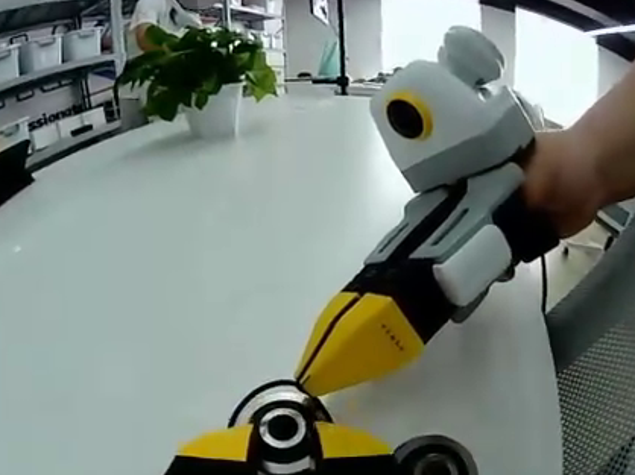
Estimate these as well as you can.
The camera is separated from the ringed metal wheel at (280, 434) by 4.4 in.
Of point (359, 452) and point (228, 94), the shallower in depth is point (359, 452).
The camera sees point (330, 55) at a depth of 71.6 in.
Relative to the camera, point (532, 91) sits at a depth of 155.7 in.
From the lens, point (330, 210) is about 13.6 in away.
